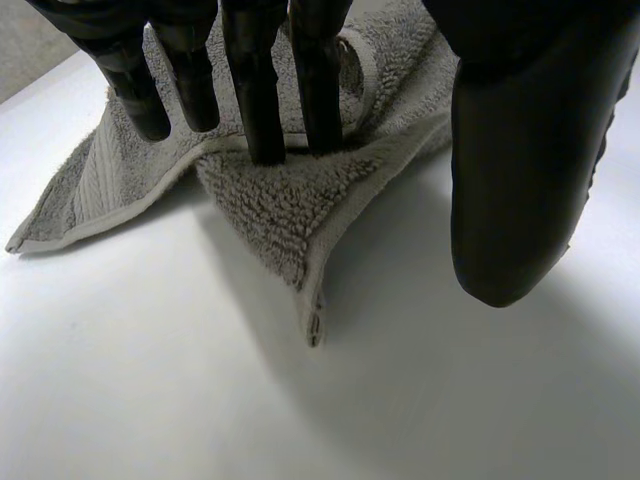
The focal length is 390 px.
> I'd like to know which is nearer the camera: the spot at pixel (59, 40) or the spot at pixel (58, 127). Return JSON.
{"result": "spot at pixel (58, 127)"}
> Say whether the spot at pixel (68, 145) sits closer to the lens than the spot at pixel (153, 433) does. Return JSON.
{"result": false}
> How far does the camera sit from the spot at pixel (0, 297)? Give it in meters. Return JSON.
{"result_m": 0.222}
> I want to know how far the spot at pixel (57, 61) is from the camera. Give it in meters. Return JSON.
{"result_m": 0.656}
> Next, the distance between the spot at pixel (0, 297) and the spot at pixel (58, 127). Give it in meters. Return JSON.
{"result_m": 0.252}
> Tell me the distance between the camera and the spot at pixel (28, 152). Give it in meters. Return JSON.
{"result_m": 0.389}
